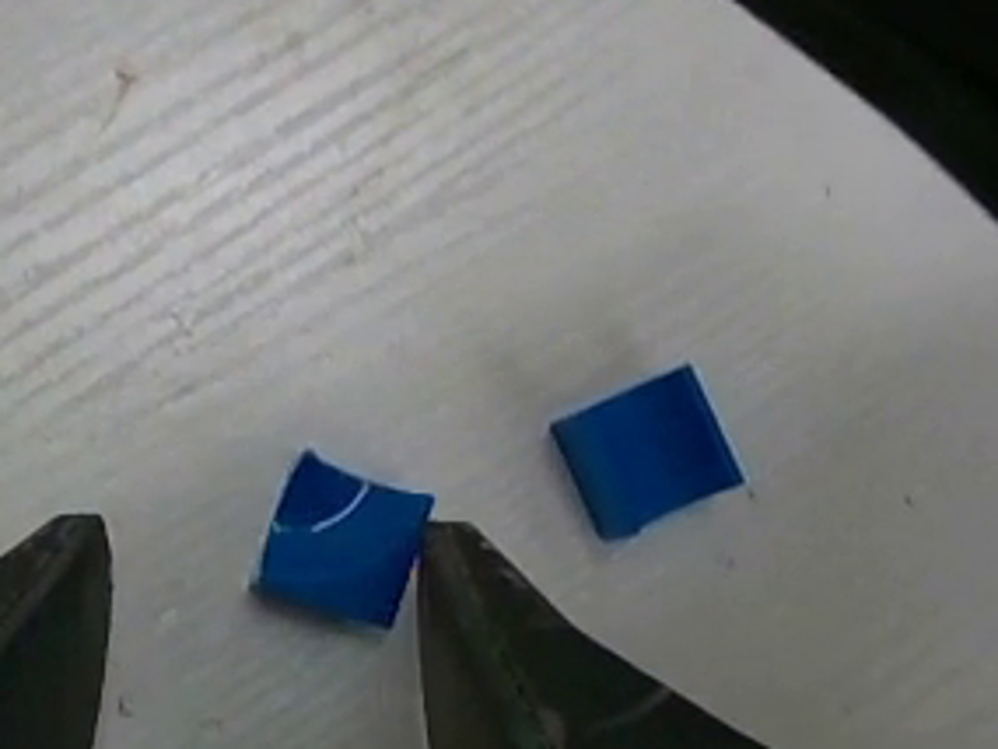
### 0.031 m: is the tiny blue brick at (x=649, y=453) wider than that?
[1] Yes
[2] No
2

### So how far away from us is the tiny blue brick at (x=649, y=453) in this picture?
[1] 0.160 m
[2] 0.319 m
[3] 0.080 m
1

